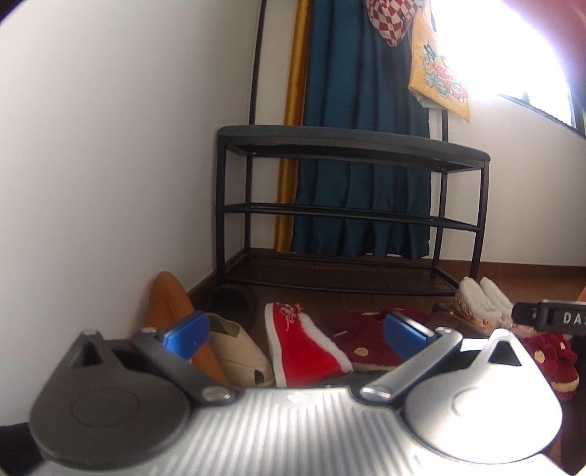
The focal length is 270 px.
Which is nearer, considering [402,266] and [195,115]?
[195,115]

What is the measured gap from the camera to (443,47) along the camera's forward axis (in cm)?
76.0

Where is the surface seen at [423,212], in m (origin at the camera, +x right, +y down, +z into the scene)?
(0.524, -0.151, 1.009)

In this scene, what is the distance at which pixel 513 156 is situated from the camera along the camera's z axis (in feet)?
3.174

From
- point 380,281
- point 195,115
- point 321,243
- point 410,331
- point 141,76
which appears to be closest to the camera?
point 410,331

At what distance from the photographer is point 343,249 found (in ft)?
3.383

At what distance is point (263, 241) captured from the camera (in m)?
1.112

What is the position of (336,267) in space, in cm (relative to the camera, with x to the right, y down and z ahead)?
(15.6, 6.9, 100.6)

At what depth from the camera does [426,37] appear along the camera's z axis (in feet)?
2.342

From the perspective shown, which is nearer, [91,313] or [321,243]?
[91,313]

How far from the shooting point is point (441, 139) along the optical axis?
3.106ft

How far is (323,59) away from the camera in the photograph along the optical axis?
884 mm

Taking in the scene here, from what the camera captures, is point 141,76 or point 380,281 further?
point 380,281

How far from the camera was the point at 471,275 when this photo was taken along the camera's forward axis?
705 millimetres

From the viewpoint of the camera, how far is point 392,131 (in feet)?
3.041

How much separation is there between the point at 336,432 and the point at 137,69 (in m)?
0.507

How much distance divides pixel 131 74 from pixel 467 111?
1.123 metres

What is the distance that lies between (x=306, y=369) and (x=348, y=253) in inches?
26.80

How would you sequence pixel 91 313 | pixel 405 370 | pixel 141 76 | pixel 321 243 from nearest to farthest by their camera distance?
1. pixel 405 370
2. pixel 91 313
3. pixel 141 76
4. pixel 321 243

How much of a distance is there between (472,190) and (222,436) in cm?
132.3

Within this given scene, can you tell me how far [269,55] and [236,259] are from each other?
0.852 meters

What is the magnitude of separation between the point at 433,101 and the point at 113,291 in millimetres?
1134

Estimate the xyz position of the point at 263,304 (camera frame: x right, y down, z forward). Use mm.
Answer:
(-84, 148, 714)
